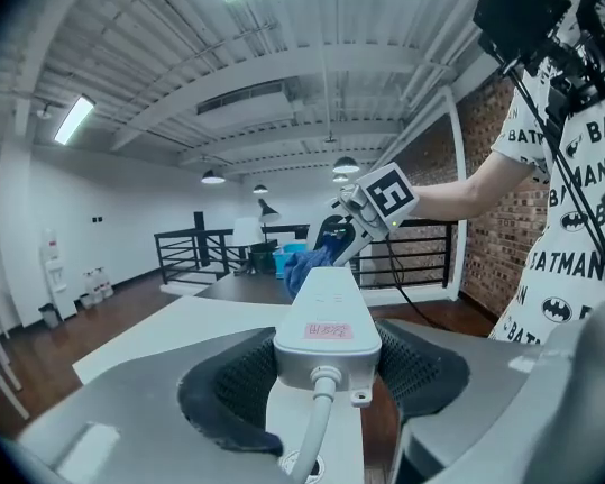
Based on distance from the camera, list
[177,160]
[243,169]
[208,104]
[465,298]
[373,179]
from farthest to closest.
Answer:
[243,169] → [177,160] → [208,104] → [465,298] → [373,179]

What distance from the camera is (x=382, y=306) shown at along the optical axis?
5.589 feet

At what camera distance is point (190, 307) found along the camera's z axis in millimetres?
669

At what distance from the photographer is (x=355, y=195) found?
229 millimetres

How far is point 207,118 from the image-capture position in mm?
2114

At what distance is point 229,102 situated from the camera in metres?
1.864

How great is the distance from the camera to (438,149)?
165.7 cm

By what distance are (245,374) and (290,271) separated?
180 mm

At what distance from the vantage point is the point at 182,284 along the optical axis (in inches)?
99.52

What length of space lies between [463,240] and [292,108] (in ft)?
9.238

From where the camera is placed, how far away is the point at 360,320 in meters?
0.102

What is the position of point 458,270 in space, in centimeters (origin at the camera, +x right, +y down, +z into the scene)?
(169.0, 33.7, 140.5)

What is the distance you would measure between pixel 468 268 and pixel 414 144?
2206 millimetres

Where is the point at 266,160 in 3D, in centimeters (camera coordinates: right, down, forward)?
(-112.9, -248.1, 479.2)

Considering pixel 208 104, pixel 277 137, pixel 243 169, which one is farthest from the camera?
pixel 243 169

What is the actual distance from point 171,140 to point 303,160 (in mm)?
3495

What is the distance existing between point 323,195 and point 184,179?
408.8cm

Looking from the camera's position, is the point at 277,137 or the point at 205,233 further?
the point at 277,137

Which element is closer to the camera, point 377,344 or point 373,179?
point 377,344

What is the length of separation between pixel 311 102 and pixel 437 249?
2.619 metres

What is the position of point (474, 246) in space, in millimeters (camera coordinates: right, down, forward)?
(1786, 77, 1264)

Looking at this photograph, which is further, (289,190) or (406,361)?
(289,190)

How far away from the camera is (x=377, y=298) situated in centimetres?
172.1
